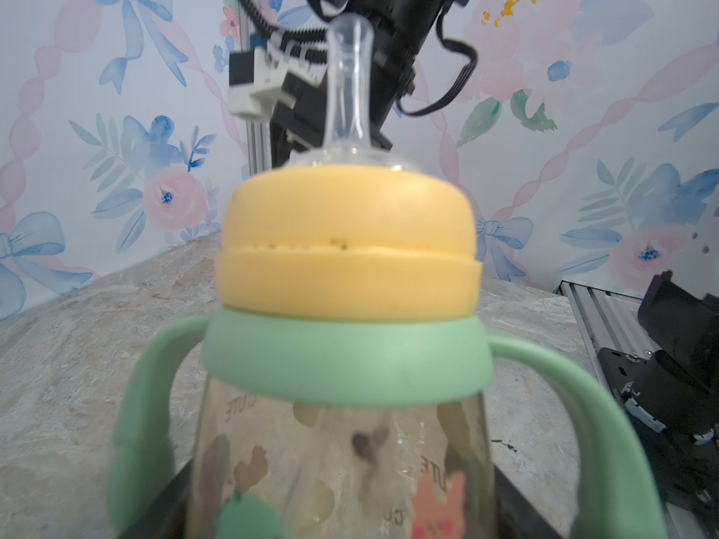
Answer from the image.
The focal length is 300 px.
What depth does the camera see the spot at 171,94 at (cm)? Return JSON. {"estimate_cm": 53.6}
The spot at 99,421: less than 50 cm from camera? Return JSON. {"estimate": true}
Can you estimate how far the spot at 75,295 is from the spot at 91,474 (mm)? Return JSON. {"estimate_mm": 299}
